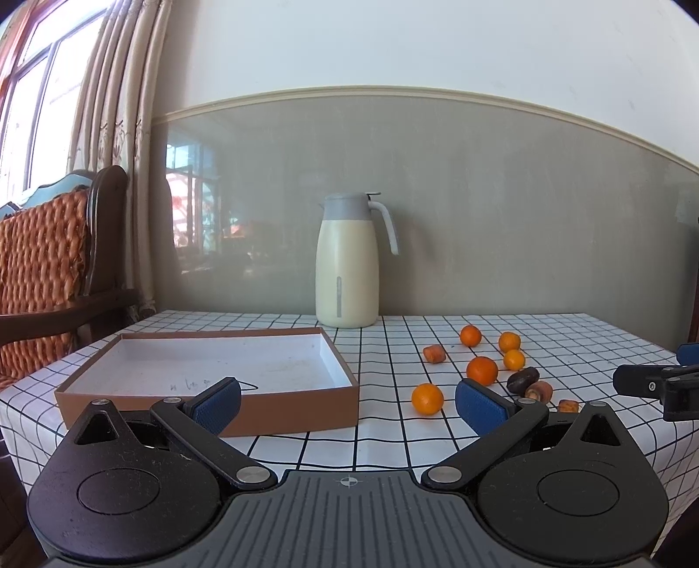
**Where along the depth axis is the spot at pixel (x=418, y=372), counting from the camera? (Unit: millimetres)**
453 mm

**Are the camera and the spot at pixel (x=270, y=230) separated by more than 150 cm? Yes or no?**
No

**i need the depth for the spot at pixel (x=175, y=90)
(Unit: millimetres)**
735 mm

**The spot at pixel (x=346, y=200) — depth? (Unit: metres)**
0.630 m

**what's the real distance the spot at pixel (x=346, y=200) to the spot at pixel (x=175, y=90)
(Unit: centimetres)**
68.9 cm

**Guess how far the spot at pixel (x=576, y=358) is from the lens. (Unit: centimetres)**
46.1 cm

